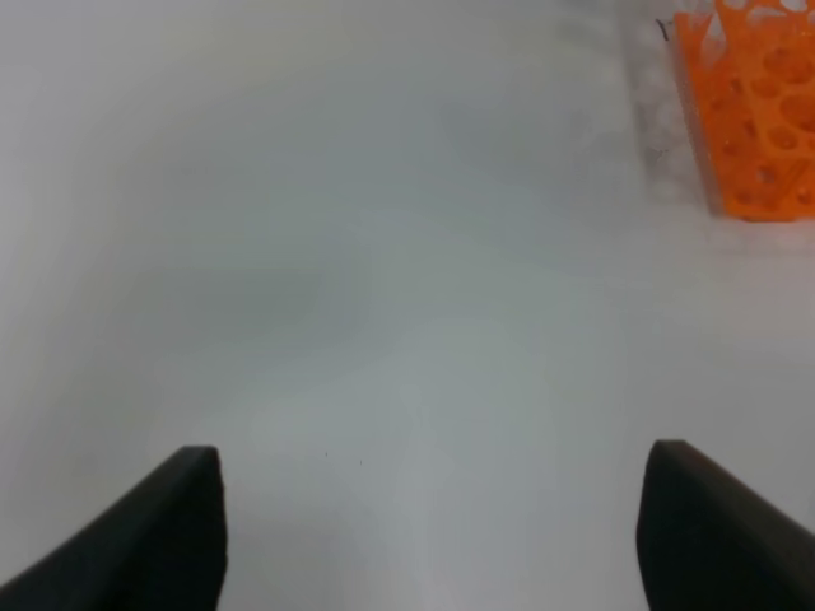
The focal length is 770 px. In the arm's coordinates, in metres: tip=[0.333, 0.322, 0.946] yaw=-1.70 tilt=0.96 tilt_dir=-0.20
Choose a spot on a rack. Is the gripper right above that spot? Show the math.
Rack: at (750, 113)
Spot straight below the gripper: below the picture
Error right in the picture ≈ 0.186 m
Error up in the picture ≈ 0.254 m
Picture right, in the arm's axes = (cos(yaw), sin(yaw)) = (cos(-1.70), sin(-1.70)) = (-0.129, -0.992)
Picture up, in the arm's axes = (-sin(yaw), cos(yaw)) = (0.992, -0.129)
Move = error right × picture right + error up × picture up = 0.186 × (-0.129, -0.992) + 0.254 × (0.992, -0.129) = (0.228, -0.217) m
Target = tip + move = (0.333, 0.322) + (0.228, -0.217) = (0.561, 0.105) m
Length of the move = √(0.228² + (-0.217)²) = 0.315 m
Lined up (within 0.02 m)? 0.315 ≥ 0.02, so no
